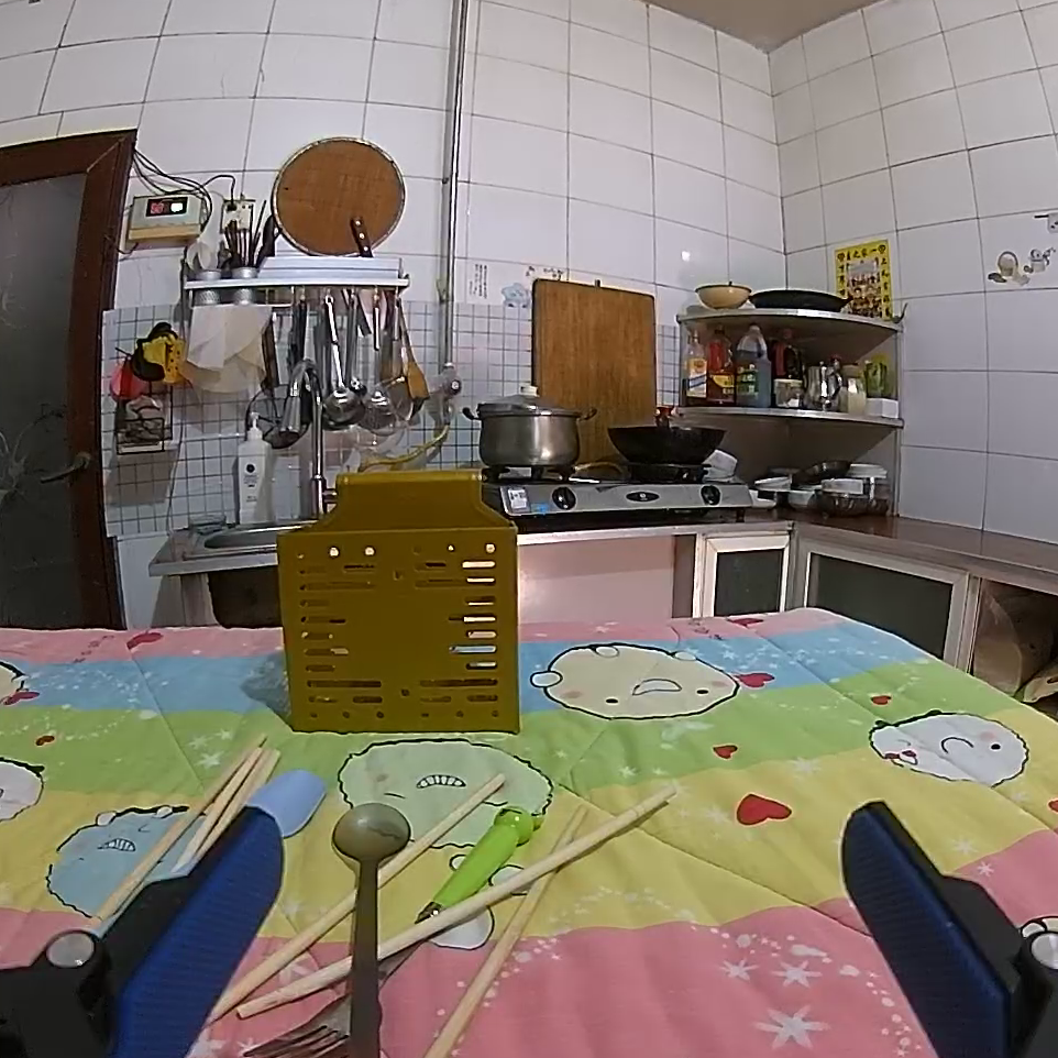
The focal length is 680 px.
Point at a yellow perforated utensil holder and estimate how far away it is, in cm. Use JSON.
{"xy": [400, 588], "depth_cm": 40.9}
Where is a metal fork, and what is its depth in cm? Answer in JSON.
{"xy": [315, 1045], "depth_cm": 17.3}
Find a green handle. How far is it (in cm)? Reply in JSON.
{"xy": [510, 827], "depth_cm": 30.2}
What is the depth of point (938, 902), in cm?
7.5
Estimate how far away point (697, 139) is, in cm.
201.0
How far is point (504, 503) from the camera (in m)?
1.423
